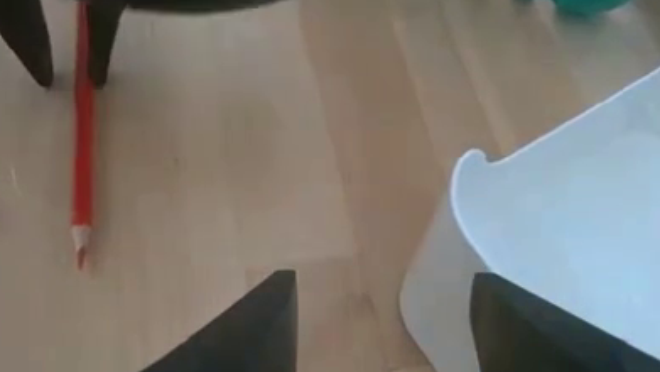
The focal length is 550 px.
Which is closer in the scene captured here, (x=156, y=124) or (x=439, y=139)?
(x=156, y=124)

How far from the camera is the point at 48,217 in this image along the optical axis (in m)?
0.21

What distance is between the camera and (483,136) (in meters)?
0.27

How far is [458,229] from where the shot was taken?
14.5cm

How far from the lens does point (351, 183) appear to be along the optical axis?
242 mm

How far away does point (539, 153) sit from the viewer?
230 millimetres

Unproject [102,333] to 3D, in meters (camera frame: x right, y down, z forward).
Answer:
(-0.080, 0.052, 0.189)

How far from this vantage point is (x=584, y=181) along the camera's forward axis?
26.1 centimetres

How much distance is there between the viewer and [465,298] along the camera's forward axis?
0.16 metres

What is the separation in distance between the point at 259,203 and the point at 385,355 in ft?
0.26

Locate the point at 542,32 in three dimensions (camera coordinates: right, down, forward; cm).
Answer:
(12.1, -8.7, 31.9)

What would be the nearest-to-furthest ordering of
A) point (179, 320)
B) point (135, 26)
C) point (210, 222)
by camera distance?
point (179, 320) < point (210, 222) < point (135, 26)

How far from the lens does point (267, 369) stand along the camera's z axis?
0.08 meters

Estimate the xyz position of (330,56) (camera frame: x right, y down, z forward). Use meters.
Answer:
(0.000, -0.064, 0.279)

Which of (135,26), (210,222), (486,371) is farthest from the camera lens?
(135,26)

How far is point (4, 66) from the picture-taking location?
0.24 meters

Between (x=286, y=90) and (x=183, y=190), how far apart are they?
72 mm

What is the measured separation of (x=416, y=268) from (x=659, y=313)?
123 mm

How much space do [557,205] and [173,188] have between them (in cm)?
17.1

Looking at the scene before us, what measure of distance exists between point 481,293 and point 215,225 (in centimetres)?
14.0

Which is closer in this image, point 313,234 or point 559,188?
point 313,234

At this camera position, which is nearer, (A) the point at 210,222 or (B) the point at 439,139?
(A) the point at 210,222

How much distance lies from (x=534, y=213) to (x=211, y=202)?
0.14 m
